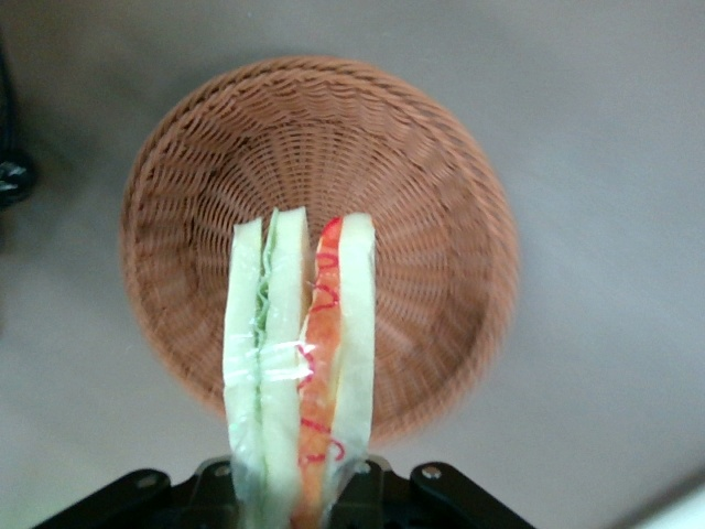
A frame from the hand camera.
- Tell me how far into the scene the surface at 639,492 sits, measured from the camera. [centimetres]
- It's roughly 37.8 centimetres from the lens.
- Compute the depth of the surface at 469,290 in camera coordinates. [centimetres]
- 31.5 centimetres from the camera.
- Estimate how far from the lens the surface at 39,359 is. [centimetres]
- 43.1 centimetres, roughly.
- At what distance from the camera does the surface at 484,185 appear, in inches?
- I'd estimate 10.7 inches.
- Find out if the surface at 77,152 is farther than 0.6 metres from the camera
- no
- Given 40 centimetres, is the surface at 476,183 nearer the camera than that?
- yes
